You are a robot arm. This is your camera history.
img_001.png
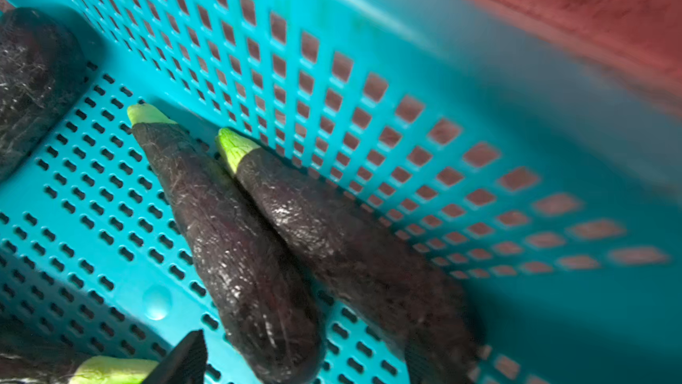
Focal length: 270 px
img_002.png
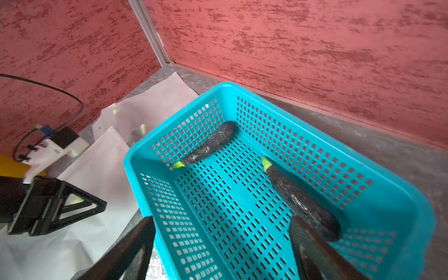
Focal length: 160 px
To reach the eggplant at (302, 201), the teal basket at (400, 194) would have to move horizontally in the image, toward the left.
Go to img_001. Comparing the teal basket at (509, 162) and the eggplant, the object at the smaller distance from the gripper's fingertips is the eggplant.
